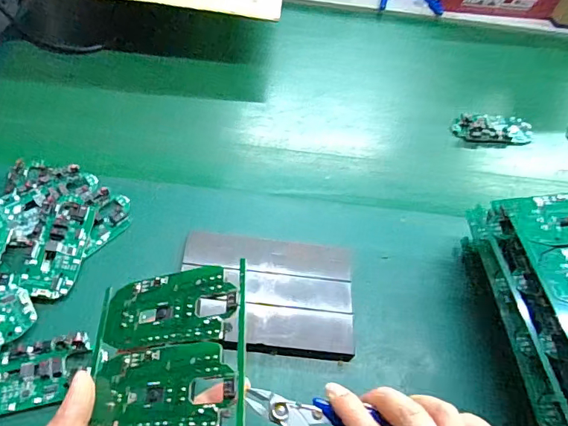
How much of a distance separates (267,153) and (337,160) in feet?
0.256

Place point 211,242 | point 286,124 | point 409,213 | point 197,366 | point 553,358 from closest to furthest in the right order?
1. point 197,366
2. point 553,358
3. point 211,242
4. point 409,213
5. point 286,124

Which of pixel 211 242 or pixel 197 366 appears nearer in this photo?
pixel 197 366

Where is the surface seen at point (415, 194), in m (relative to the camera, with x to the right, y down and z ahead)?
(0.137, -0.020, 0.499)

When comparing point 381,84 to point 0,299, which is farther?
point 381,84

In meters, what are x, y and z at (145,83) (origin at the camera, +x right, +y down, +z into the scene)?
(-0.165, -0.153, 0.534)

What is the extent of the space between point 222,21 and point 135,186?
30.8cm

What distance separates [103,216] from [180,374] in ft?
0.684

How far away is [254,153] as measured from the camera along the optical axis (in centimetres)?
50.6

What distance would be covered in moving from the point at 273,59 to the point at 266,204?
0.832ft

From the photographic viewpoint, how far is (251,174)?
0.488 metres

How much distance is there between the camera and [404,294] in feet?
1.391

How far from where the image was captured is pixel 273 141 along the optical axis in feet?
1.707

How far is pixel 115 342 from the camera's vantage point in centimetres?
28.7

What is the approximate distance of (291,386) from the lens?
0.360 meters

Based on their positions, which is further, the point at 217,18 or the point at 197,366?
the point at 217,18

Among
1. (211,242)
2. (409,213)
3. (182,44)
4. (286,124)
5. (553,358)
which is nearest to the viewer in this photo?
(553,358)

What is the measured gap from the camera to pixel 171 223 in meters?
0.424

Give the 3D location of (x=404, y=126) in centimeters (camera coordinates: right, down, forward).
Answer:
(14.5, -10.5, 57.5)

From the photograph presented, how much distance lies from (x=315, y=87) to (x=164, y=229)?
0.291 meters

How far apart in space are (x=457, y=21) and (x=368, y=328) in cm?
54.4

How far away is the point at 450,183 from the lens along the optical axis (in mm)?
513

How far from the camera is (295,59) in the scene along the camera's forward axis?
0.625m
